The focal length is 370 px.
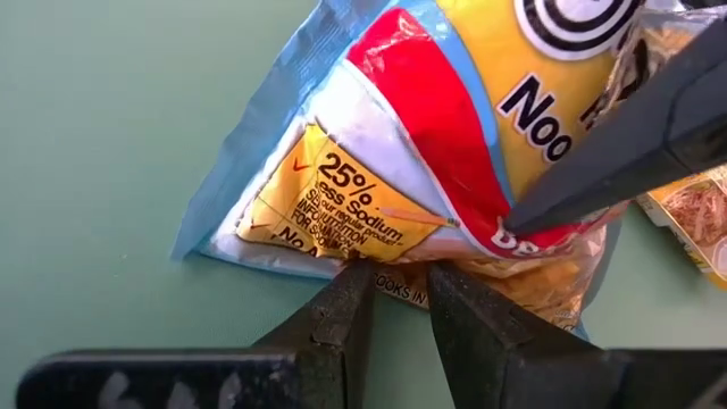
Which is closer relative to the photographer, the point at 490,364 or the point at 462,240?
the point at 490,364

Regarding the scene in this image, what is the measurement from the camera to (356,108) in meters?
0.079

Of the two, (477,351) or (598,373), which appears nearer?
(598,373)

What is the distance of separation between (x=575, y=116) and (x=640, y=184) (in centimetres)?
2.0

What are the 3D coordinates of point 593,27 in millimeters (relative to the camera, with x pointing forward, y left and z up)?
(71, -44, 35)

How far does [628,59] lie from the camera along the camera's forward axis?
3.02 inches

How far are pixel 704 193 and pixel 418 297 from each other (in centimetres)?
13.4

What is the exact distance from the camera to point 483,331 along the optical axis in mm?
67

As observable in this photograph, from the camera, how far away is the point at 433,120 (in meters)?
0.078

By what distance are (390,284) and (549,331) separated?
0.052 metres

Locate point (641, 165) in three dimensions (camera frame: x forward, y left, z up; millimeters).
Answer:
(68, -51, 8)

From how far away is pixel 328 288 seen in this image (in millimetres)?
83

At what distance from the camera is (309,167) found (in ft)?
0.276

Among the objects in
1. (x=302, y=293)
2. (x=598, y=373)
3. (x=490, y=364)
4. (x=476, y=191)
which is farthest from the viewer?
(x=302, y=293)

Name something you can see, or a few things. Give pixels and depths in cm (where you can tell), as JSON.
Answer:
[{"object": "red band", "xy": [500, 210]}, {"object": "yellow-white Maruchan packet", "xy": [454, 126], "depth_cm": 7.9}]

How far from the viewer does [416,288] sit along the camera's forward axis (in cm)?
11.0

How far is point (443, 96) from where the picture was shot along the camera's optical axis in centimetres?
7.6

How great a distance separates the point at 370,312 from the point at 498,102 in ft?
0.193
